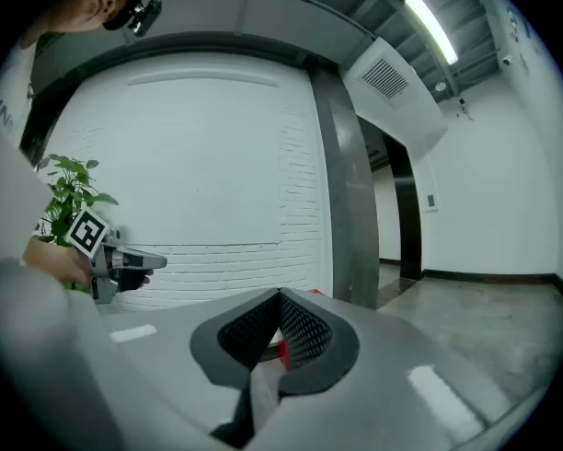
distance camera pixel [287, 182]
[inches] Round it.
42
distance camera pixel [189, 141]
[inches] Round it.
32
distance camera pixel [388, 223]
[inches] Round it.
110
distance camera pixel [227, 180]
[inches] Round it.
36
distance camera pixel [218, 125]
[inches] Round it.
35
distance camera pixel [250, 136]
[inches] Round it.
39
